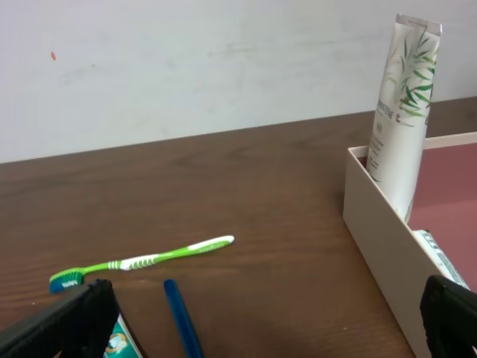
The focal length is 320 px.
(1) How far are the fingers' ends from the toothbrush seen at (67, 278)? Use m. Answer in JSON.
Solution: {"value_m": 0.297}
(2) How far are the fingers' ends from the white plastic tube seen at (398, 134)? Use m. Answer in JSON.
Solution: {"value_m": 0.209}
